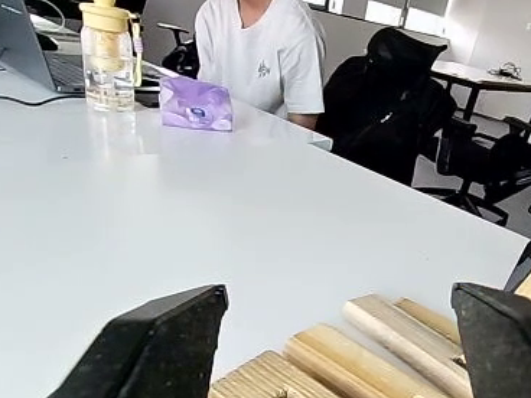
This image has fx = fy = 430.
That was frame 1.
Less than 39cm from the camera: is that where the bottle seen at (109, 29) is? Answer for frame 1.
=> no
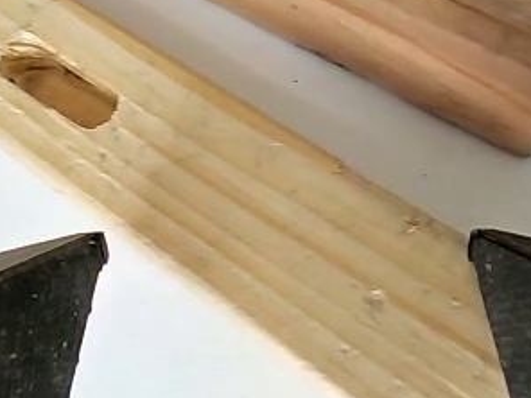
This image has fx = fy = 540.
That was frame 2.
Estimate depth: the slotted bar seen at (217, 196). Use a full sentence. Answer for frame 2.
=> The distance from the camera to the slotted bar seen at (217, 196) comes out to 10.6cm.
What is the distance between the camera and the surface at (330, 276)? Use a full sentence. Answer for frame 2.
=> From where the picture was taken, the surface at (330, 276) is about 9.9cm away.
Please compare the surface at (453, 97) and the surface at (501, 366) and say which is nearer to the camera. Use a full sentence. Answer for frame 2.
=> Of the surface at (453, 97) and the surface at (501, 366), the camera is closer to the surface at (501, 366).
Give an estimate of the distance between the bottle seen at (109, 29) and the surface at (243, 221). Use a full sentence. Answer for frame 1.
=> The surface at (243, 221) lies at a distance from the bottle seen at (109, 29) of about 43.9cm.
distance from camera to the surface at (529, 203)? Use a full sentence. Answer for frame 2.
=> Along the camera's viewing axis, the surface at (529, 203) is 12.1cm out.
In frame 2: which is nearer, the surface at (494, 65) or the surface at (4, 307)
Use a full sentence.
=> Of the surface at (494, 65) and the surface at (4, 307), the one in front from the camera's view is the surface at (4, 307).
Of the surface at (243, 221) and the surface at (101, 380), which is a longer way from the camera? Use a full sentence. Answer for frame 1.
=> Of the surface at (243, 221) and the surface at (101, 380), the more distant from the viewpoint is the surface at (243, 221).
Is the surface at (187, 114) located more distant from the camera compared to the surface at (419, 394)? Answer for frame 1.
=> yes
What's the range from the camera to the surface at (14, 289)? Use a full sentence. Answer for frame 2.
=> By my estimate, the surface at (14, 289) is 7.0cm from the camera.
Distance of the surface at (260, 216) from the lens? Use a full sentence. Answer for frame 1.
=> The camera is separated from the surface at (260, 216) by 51.6cm.
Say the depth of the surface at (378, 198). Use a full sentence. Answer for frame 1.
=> Looking through the camera, the surface at (378, 198) is about 63.0cm away.
